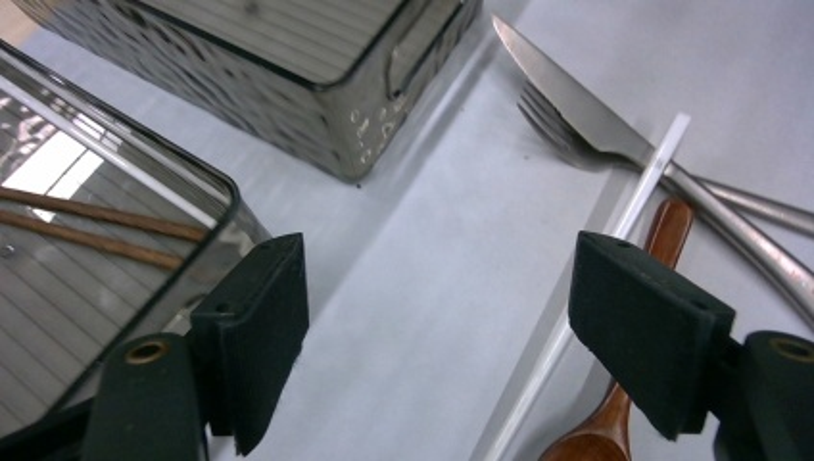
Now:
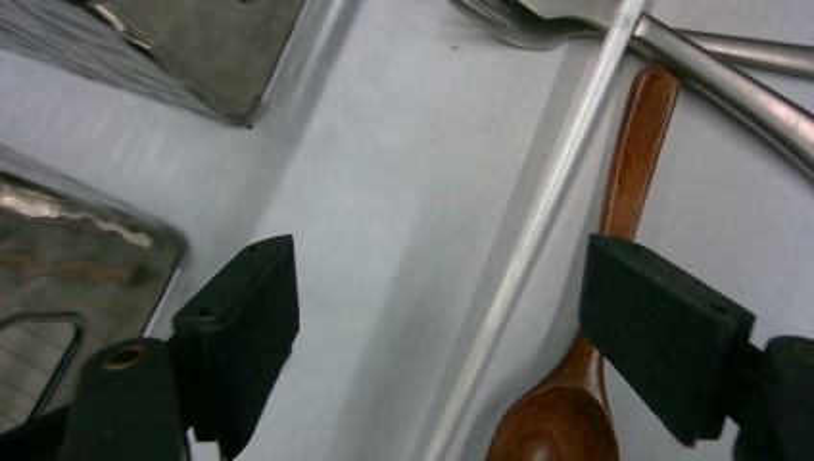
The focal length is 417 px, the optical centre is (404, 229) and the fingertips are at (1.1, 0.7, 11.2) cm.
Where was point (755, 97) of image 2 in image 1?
[748, 233]
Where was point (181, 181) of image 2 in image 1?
[294, 218]
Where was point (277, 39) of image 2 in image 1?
[393, 126]
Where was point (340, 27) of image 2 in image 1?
[440, 126]
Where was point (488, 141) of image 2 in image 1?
[546, 231]
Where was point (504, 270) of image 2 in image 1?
[550, 332]
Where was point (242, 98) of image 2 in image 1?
[363, 165]
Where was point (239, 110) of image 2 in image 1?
[357, 173]
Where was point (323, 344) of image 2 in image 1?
[392, 372]
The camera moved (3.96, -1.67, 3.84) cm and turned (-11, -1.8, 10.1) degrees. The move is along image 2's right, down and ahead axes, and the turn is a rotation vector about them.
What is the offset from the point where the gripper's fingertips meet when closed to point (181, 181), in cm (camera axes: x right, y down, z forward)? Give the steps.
Match in image 1: (294, 218)
Lens distortion: small
With the camera's turn undone = (294, 218) rotated by (11, 1.8, -10.1) degrees = (299, 156)
Shift in x = 299 - 181 = 118 px
Pixels from centre = 299 - 404 = -105 px
Depth = (focal length * move right - pixels from centre * move ahead) / shift = (417 * 3.96 - (-105) * 3.84) / 118 = (1651.32 - (-403.2)) / 118 = 2054.52 / 118 = 17.4 cm
Right of the camera = (x - centre x) * depth / focal length = (181 - 404) * 17.4 / 417 = -9.3 cm
Down from the camera = (y - centre y) * depth / focal length = (181 - 229) * 17.4 / 417 = -2.0 cm
From the fingertips = (right, down, depth) - fingertips = (-9.3, -2.0, 17.4) - (1.1, 0.7, 11.2) = (-10.4, -2.7, 6.2) cm
Between the fingers? no
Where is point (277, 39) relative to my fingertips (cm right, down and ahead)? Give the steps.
Match in image 1: (393, 126)
Lens distortion: small
With the camera's turn undone = (393, 126) rotated by (11, 1.8, -10.1) degrees = (379, 39)
Shift in x = 379 - 277 = 102 px
Pixels from centre = 379 - 404 = -25 px
Depth = (focal length * move right - pixels from centre * move ahead) / shift = (417 * 3.96 - (-25) * 3.84) / 102 = (1651.32 - (-96)) / 102 = 1747.32 / 102 = 17.1 cm
Right of the camera = (x - centre x) * depth / focal length = (277 - 404) * 17.1 / 417 = -5.2 cm
Down from the camera = (y - centre y) * depth / focal length = (39 - 229) * 17.1 / 417 = -7.8 cm
From the fingertips = (right, down, depth) - fingertips = (-5.2, -7.8, 17.1) - (1.1, 0.7, 11.2) = (-6.3, -8.5, 5.9) cm
Between the fingers? no
